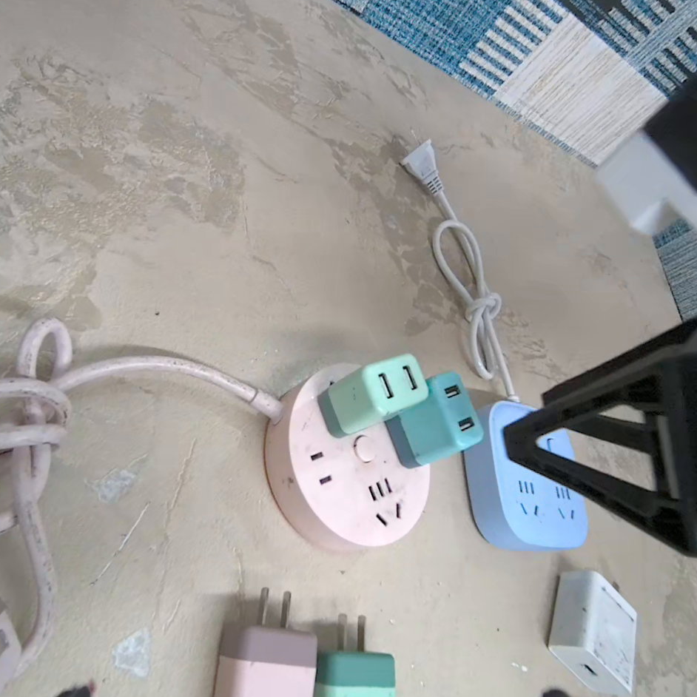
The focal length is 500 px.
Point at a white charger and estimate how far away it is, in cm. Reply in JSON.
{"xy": [594, 632], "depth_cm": 33.7}
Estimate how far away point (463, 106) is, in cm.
56.7
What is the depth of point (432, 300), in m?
0.42
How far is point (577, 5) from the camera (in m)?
0.55
